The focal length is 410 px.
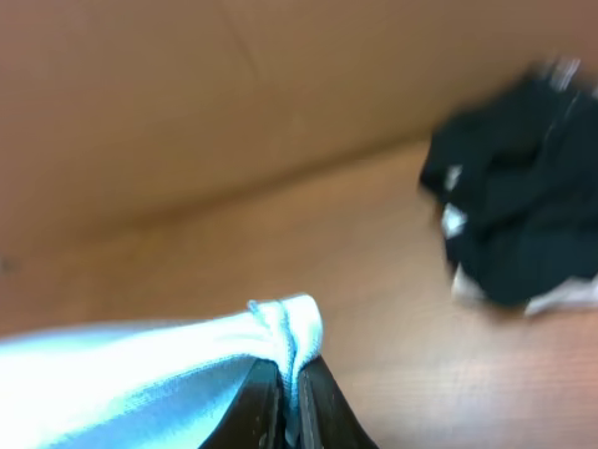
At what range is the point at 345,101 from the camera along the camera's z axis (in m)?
0.631

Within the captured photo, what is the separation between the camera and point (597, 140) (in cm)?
44.7

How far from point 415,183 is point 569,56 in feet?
0.936

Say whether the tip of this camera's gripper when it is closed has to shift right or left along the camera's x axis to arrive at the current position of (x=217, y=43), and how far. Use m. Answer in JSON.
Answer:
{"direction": "left", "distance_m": 0.102}

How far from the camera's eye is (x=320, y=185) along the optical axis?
751mm

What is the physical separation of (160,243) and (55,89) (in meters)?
0.379

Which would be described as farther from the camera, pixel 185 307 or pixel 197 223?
pixel 197 223

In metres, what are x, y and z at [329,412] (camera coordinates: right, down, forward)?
(0.005, 0.029, 0.063)

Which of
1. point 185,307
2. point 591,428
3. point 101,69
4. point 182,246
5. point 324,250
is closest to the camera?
point 591,428

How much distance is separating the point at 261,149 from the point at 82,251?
0.524 meters

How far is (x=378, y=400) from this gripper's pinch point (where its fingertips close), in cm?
50.3

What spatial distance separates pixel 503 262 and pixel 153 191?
615mm

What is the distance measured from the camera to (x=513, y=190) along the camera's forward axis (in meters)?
0.471

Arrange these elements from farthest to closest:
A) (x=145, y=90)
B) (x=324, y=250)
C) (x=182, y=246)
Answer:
(x=182, y=246)
(x=324, y=250)
(x=145, y=90)

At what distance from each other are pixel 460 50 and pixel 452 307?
360mm

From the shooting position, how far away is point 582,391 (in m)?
0.467

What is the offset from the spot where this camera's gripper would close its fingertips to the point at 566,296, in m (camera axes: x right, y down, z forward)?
(0.314, 0.049, 0.380)

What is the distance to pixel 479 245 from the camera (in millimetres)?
508

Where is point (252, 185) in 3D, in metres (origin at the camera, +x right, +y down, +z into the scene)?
(-0.093, -0.078, 0.798)

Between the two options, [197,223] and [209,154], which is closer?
[209,154]

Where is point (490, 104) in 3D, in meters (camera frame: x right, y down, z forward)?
(0.249, -0.157, 0.529)

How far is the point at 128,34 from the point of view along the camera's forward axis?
0.481 metres

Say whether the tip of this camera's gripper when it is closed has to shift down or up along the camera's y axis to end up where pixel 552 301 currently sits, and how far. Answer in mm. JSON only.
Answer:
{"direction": "down", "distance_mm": 55}

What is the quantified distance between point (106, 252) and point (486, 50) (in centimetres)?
82.3

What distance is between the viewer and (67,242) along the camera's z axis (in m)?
0.932

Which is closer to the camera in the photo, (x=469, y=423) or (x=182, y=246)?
(x=469, y=423)

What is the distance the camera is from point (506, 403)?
0.488 m
